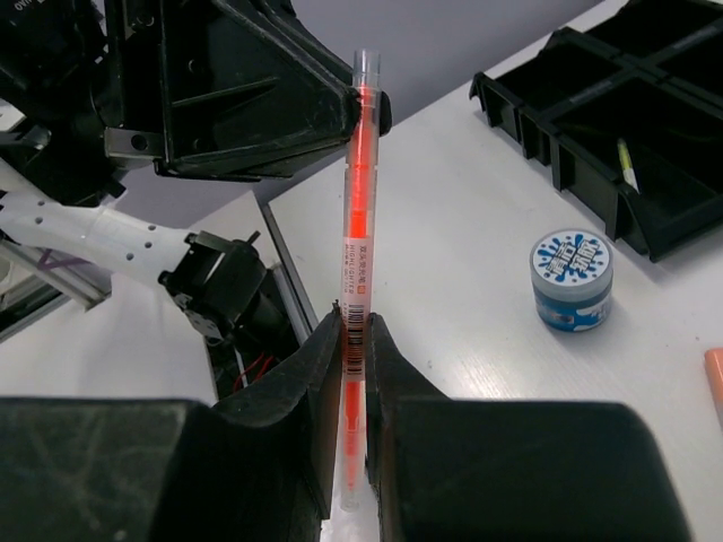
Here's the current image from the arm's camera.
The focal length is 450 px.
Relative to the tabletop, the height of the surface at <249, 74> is 32.8 centimeters.
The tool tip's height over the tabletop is 26.7 centimeters.
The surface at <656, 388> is 0.0 centimeters above the tabletop.
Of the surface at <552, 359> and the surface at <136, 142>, the surface at <136, 142> is higher.
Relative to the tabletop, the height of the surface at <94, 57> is 33.8 centimeters.
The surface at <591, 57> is 7.3 centimeters above the tabletop.
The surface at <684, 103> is 7.8 centimeters above the tabletop.
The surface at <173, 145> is 31.9 centimeters above the tabletop.
